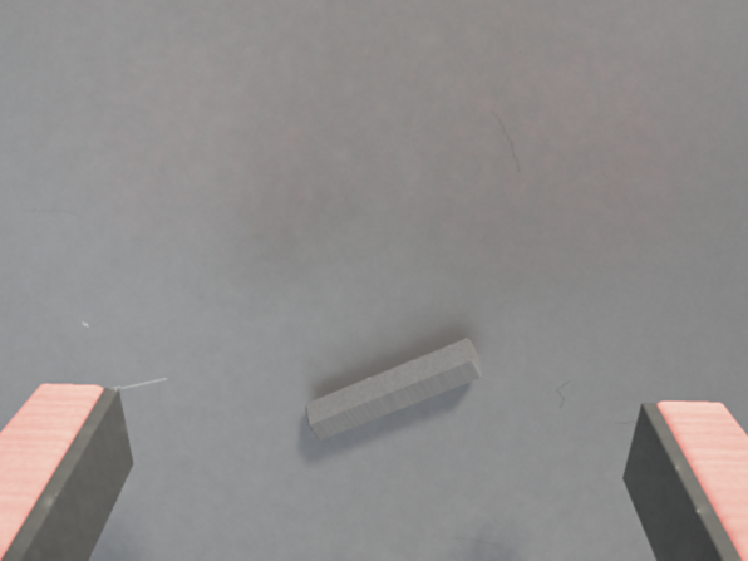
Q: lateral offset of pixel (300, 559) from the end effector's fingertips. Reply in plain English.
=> The left/right gap between the gripper fingers and pixel (300, 559) measures 1.8 cm to the left.
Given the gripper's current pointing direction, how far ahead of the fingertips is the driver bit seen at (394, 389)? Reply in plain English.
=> Depth-wise, along the approach, the driver bit seen at (394, 389) lies in front of the fingers by 2.7 cm.
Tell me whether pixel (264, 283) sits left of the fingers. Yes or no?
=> yes
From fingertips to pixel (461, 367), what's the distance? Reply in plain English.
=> The gap between the jaw tips and pixel (461, 367) is about 3.2 cm.
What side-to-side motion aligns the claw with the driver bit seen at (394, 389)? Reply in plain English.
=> With respect to the gripper tips, the lateral displacement of the driver bit seen at (394, 389) is 0.3 cm to the right.
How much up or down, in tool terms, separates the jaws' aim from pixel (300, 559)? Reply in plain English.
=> In the tool frame, the up-or-down offset from the tool line to pixel (300, 559) is 6.8 cm down.
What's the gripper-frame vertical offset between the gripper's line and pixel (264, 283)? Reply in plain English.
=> Looking through the wrist camera, the vertical separation between the gripper's forward line and pixel (264, 283) is 0.4 cm up.
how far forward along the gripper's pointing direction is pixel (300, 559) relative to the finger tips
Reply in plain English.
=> To be level with pixel (300, 559), the gripper must still advance 3.3 cm.
